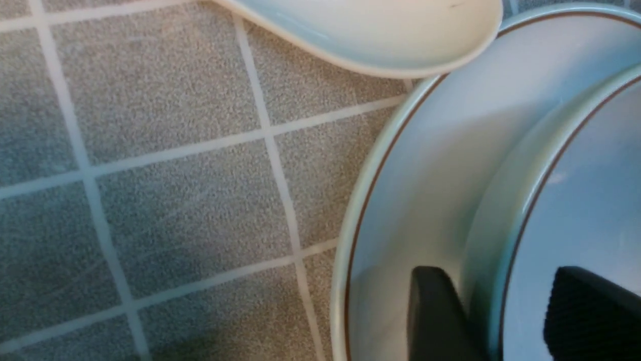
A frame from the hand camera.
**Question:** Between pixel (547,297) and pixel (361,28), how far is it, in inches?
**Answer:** ~3.2 in.

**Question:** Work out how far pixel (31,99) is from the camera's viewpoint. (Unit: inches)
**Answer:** ~4.2 in.

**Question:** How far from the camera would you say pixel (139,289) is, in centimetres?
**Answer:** ~11.7 cm.

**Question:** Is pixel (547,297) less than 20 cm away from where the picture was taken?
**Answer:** Yes.

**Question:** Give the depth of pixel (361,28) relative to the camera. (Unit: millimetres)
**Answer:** ~124 mm.

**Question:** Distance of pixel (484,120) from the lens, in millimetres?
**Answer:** ~142 mm.

